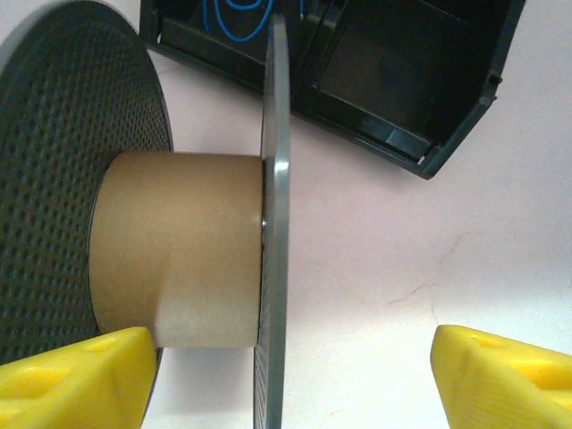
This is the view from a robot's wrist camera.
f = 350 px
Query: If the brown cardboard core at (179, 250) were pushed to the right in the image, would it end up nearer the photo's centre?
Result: yes
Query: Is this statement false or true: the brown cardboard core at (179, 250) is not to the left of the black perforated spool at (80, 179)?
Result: true
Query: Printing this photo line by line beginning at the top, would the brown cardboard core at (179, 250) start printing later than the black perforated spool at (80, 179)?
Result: yes
